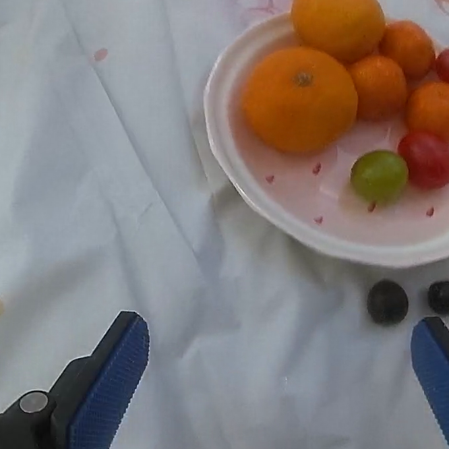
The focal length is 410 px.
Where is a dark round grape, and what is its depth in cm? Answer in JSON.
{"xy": [388, 300], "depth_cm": 20.1}
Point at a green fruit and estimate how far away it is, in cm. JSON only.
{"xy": [380, 173], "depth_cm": 22.0}
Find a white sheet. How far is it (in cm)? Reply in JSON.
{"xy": [29, 181], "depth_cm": 18.8}
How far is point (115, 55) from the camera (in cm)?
23.7
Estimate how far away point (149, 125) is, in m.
0.223
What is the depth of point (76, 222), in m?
0.188
